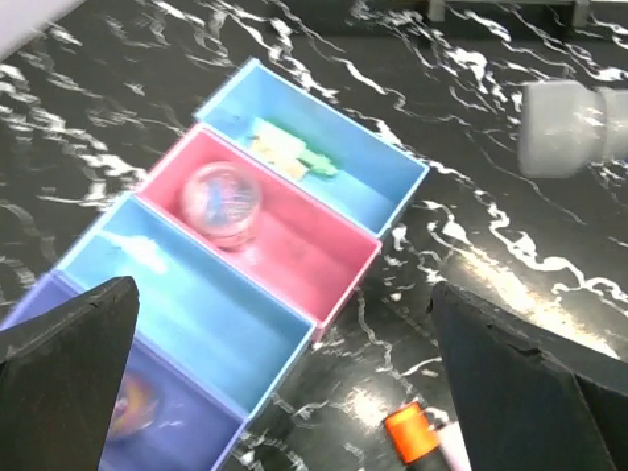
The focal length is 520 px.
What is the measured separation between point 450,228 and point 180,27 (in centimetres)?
33.7

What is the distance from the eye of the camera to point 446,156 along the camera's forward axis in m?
0.477

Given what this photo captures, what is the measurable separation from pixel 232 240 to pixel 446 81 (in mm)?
271

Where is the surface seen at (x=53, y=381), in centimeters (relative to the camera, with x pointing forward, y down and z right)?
(9.6, 2.8, -5.0)

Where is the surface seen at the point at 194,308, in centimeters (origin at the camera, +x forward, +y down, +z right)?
(40.9, 5.8, -9.6)

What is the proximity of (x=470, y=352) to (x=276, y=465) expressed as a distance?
11.60 inches

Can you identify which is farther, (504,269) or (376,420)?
(504,269)

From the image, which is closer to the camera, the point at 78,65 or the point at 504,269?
the point at 504,269

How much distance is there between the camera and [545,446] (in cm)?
8.8

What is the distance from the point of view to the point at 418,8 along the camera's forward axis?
0.542 m

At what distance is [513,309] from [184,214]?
27.6 cm

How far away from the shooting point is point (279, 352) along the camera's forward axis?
39.9 centimetres

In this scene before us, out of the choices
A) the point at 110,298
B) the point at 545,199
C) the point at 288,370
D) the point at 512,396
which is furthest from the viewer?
the point at 545,199

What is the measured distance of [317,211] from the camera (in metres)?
0.382

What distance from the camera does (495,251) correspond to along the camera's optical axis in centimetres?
44.5

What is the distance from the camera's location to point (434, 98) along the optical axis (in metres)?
0.500

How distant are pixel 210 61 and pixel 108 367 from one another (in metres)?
0.434

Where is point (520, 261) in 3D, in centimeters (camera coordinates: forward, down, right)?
(44.3, 2.2, 17.5)

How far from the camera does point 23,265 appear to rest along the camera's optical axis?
0.418 m

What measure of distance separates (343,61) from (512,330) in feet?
1.474

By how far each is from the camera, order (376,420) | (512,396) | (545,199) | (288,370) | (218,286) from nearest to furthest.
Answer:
1. (512,396)
2. (288,370)
3. (376,420)
4. (218,286)
5. (545,199)

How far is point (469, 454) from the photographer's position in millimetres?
125

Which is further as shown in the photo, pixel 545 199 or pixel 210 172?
pixel 545 199
